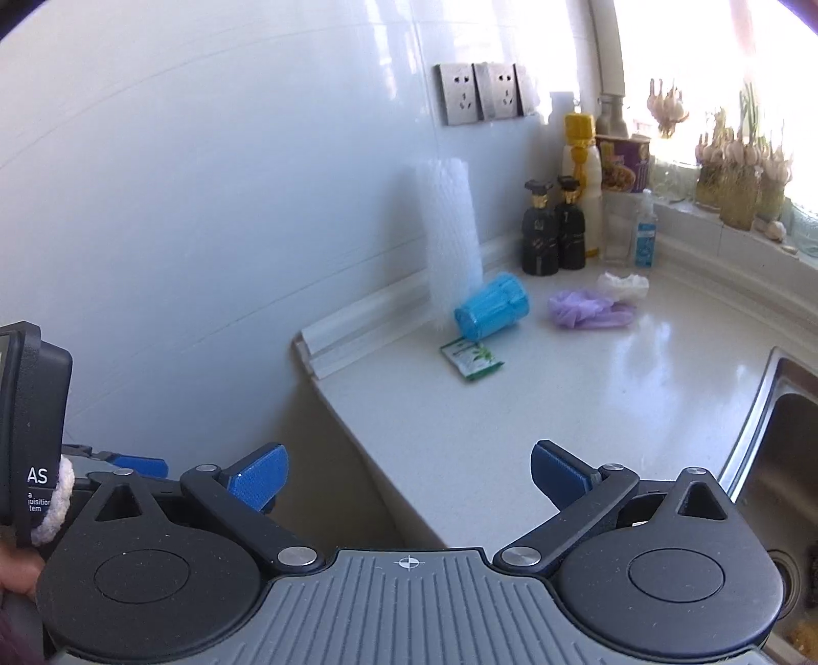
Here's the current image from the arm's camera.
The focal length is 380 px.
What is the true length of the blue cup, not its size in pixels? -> about 10 cm
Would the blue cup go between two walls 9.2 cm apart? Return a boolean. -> true
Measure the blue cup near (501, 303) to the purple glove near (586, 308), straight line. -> about 11 cm
